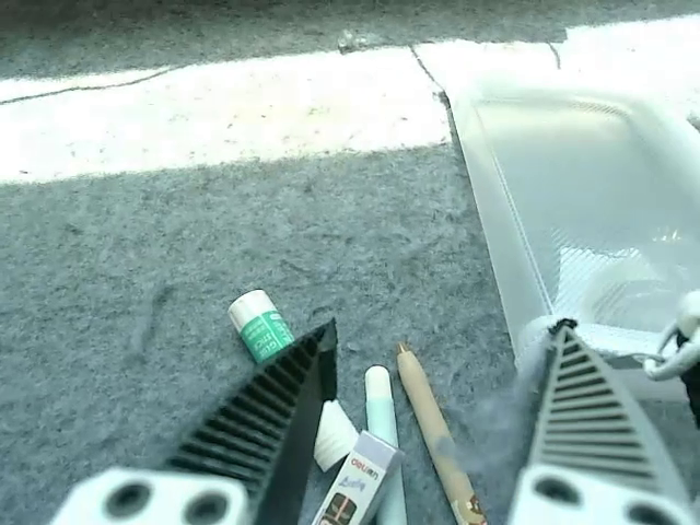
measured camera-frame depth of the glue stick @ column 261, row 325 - 214mm.
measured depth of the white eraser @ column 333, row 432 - 196mm.
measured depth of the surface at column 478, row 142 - 296mm.
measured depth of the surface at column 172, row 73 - 314mm.
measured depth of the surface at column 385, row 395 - 213mm.
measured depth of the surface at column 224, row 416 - 95mm.
